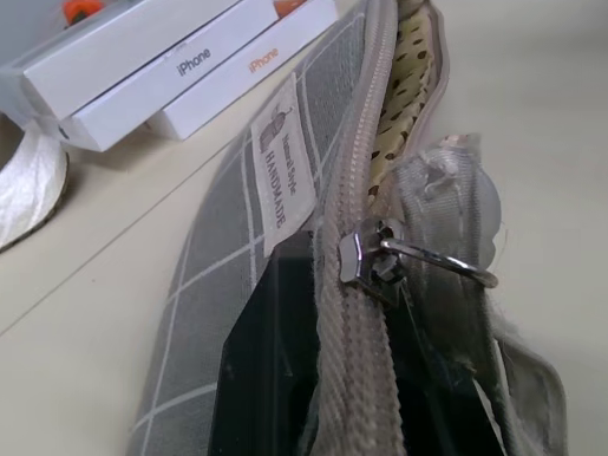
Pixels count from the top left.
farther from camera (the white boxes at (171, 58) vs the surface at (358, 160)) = white boxes at (171, 58)
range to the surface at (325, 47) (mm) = 147
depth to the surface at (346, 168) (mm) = 80
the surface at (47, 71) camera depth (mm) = 254
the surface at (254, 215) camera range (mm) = 131
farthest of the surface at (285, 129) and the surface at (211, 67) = surface at (211, 67)
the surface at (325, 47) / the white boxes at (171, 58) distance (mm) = 183
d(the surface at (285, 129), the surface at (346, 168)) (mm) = 62
